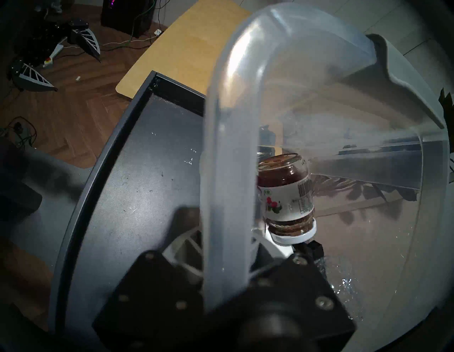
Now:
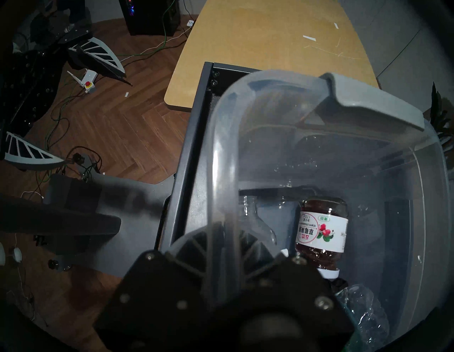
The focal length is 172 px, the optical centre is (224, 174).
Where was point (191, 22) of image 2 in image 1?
[159, 32]
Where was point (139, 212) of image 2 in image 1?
[59, 193]
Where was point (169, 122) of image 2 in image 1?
[110, 113]
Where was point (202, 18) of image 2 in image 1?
[164, 36]
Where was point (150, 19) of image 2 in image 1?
[123, 16]
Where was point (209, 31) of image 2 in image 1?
[166, 48]
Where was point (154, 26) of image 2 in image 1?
[124, 24]
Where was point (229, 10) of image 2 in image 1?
[187, 37]
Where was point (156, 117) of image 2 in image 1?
[99, 106]
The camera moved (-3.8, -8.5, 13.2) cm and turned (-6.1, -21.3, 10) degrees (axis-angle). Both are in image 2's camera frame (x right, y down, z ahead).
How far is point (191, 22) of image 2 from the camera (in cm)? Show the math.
Same point in image 1: (159, 32)
Lens distortion: too large to triangulate
Depth ~ 145.2 cm
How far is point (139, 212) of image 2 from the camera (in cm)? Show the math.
Same point in image 1: (59, 193)
Lens distortion: too large to triangulate
Depth ~ 91.9 cm
